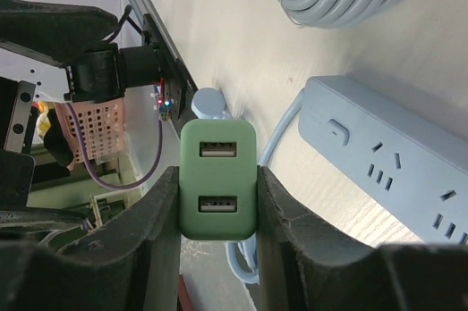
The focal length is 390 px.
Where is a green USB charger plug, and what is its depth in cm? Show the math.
Position in the image: (217, 140)
Endpoints: (217, 120), (217, 239)
Apparent size = 239 − 120 = 119 px
Physical size ≈ 3.9 cm
Depth = focal length × physical size / apparent size = 390 × 3.9 / 119 = 12.8 cm
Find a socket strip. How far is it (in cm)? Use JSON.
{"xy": [465, 199], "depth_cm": 15.8}
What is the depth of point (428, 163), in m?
0.172
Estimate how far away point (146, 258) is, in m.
0.068
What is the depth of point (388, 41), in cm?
21.3
